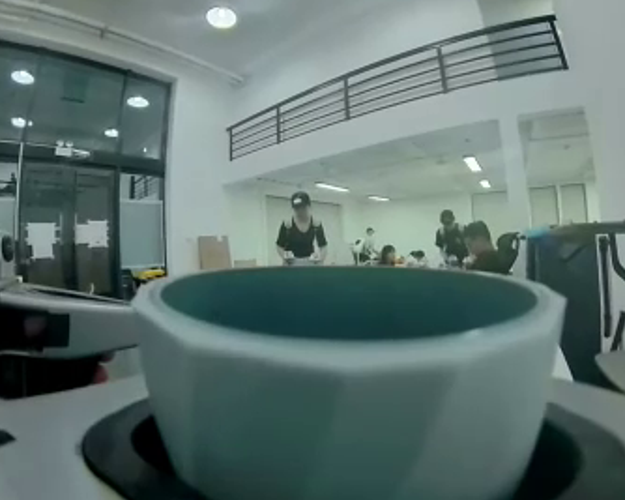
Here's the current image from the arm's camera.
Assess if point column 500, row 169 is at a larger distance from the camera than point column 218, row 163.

no

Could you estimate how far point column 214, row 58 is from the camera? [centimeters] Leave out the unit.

517

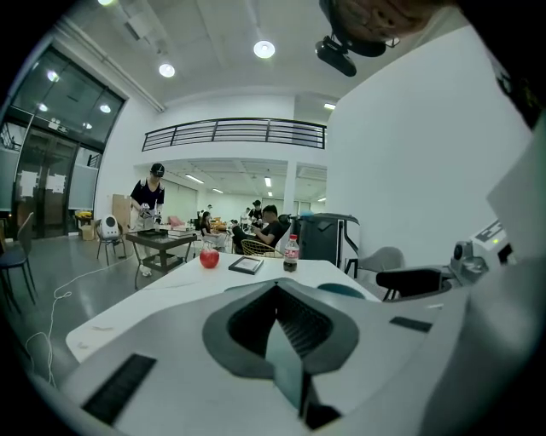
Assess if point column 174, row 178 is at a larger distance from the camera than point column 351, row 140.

yes

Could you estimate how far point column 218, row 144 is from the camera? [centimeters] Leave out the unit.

287

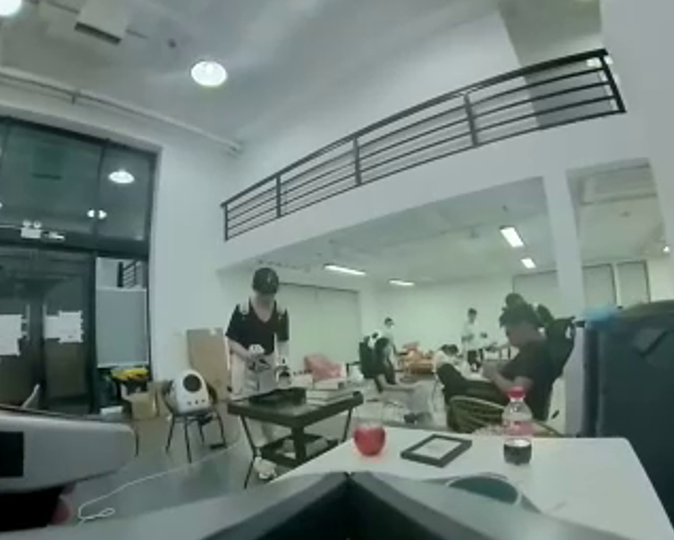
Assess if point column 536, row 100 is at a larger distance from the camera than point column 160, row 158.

no

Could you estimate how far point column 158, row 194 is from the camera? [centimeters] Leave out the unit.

520

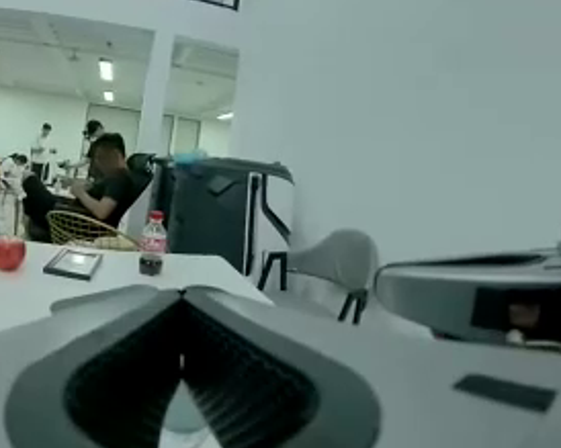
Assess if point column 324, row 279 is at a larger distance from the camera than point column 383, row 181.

yes

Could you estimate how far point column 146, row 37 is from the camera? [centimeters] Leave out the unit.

266

